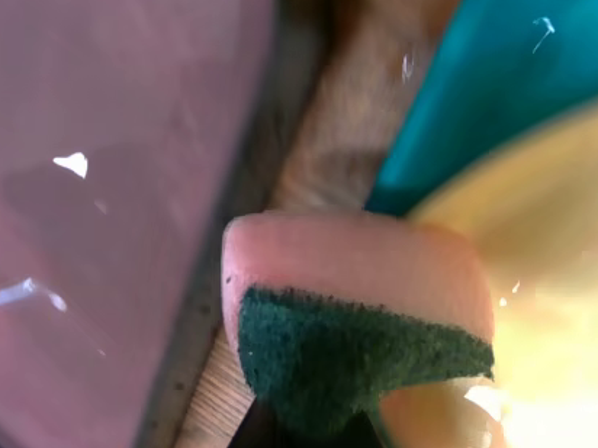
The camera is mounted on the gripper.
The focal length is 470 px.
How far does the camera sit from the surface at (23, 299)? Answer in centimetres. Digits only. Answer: 19.1
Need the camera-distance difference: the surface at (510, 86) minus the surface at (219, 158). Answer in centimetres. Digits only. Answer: -3.8
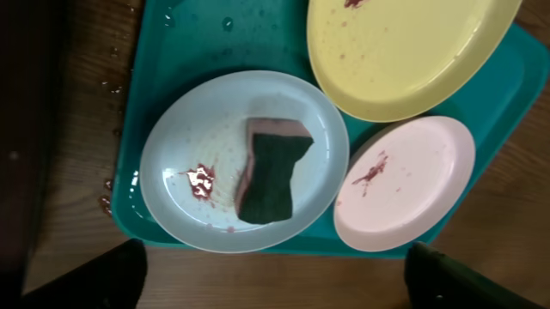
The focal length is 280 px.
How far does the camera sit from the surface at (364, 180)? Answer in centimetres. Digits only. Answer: 32.2
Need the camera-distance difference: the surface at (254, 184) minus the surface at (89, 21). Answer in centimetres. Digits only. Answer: 6.4
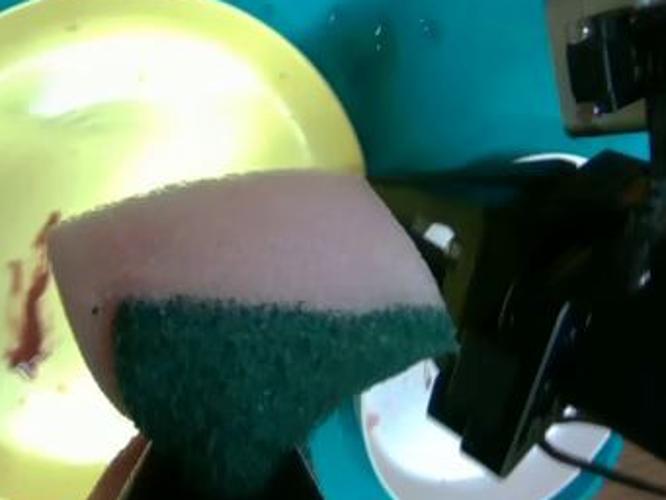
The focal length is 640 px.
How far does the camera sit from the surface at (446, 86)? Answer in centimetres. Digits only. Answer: 28.5
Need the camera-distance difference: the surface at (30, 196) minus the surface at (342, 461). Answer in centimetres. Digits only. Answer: -11.0
